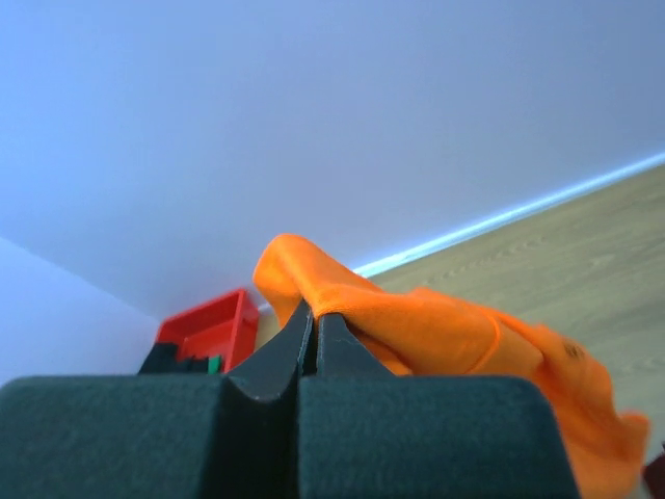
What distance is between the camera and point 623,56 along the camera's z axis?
0.53 meters

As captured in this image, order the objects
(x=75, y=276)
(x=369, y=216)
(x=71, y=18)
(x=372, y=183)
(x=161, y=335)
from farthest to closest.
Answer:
(x=161, y=335) > (x=75, y=276) > (x=369, y=216) > (x=372, y=183) > (x=71, y=18)

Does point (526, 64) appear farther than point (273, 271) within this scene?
Yes

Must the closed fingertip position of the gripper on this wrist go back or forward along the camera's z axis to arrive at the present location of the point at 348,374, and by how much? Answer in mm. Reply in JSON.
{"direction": "back", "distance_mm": 70}

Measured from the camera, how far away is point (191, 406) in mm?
33

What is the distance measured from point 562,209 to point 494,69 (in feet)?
0.91

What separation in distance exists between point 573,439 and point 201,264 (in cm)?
79.3

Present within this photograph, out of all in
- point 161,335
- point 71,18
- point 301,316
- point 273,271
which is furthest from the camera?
point 161,335

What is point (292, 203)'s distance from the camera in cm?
73.2

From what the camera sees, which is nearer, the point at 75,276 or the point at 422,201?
the point at 422,201

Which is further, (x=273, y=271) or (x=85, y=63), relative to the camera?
(x=85, y=63)

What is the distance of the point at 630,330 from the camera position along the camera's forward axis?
0.52m

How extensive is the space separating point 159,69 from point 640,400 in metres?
0.74

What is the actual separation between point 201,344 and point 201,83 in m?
0.66

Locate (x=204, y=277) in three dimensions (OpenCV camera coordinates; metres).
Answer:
(-0.290, 0.056, 0.902)

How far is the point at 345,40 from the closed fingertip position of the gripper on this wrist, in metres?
0.47

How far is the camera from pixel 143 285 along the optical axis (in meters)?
0.93

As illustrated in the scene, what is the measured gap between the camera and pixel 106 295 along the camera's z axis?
3.117 ft

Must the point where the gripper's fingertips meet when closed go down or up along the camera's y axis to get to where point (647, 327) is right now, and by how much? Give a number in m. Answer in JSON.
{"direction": "down", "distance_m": 0.078}

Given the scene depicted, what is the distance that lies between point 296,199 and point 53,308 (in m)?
0.57

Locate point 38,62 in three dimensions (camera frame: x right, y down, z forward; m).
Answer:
(-0.400, -0.254, 0.544)

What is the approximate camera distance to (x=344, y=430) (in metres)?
0.03

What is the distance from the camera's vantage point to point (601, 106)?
0.58 metres

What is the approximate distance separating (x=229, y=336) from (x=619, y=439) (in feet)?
2.86

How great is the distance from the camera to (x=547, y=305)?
60.1cm

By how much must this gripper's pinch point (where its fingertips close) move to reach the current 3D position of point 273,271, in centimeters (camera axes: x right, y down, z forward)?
(-1.7, -1.2, 0.7)

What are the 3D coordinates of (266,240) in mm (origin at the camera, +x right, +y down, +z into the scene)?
(-136, -22, 806)
